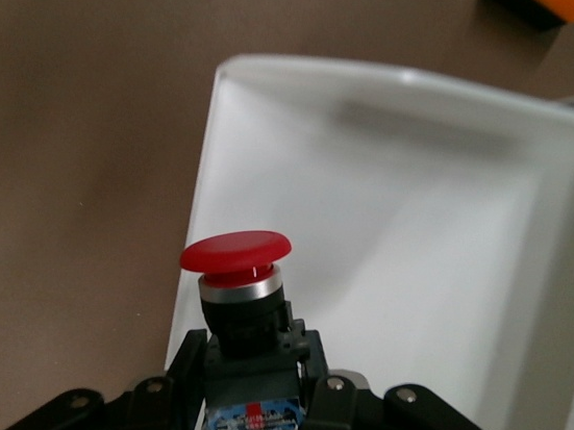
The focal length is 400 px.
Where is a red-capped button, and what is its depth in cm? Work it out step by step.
Pixel: (239, 258)
Endpoints: (184, 268), (290, 247)
Apparent size = √((290 - 184)² + (268 - 247)²) = 108 px
Physical size ≈ 3.6 cm
Depth = focal length · physical size / apparent size = 400 · 3.6 / 108 = 13.3 cm
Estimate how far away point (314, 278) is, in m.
0.22
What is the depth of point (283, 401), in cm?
12.8
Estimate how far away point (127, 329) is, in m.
0.36
